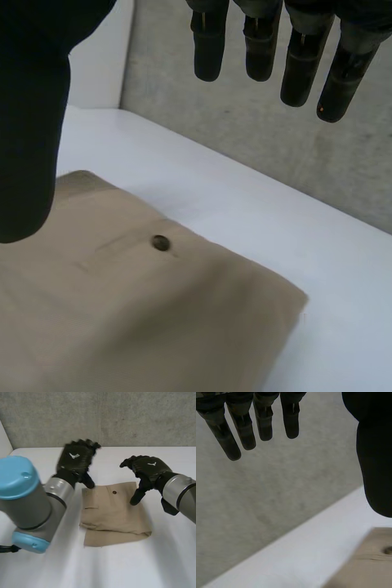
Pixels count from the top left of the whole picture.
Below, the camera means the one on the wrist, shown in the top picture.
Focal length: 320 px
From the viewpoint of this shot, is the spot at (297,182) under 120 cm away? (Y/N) Y
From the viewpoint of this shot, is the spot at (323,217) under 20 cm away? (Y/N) N
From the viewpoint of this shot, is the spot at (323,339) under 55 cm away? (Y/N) Y
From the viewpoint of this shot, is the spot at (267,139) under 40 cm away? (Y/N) N
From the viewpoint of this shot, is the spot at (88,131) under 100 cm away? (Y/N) Y
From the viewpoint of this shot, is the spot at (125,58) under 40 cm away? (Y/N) N
